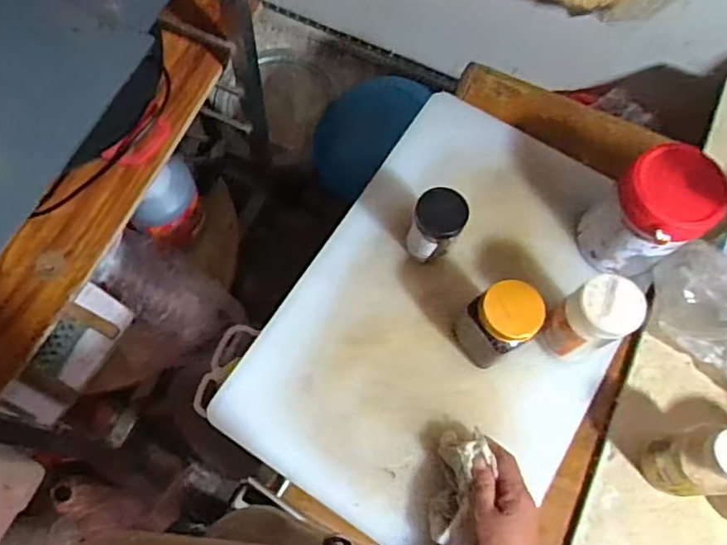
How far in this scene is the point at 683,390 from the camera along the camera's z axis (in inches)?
30.40

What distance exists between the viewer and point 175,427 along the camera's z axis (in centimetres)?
118.7

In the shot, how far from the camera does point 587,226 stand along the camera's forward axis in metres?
0.793

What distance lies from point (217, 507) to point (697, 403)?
920mm

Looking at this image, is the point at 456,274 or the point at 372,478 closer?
the point at 372,478

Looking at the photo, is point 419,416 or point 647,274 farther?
point 647,274

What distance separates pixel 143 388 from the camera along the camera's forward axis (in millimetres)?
1182

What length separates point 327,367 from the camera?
72.6cm

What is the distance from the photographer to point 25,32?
634 millimetres

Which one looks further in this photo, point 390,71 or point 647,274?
point 390,71

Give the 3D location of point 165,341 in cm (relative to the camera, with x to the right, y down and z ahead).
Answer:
(-37.3, 12.9, 115.6)

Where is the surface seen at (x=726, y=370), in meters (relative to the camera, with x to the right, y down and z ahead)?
(0.387, 0.105, 0.728)

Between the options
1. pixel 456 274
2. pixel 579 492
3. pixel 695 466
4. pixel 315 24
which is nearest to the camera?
pixel 695 466

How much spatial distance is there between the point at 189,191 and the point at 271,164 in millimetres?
197

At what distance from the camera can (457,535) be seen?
0.626 m

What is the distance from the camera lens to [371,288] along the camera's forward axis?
0.751 meters

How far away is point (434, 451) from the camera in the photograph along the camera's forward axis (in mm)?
685

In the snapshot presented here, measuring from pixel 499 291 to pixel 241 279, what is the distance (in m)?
0.798

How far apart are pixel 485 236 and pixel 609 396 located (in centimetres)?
22.6

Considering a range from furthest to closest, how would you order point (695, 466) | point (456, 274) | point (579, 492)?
point (456, 274)
point (579, 492)
point (695, 466)

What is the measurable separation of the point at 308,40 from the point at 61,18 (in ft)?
2.591

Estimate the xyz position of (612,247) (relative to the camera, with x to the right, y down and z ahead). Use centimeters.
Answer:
(28.3, -2.9, 76.0)

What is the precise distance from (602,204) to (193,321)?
71.5 centimetres
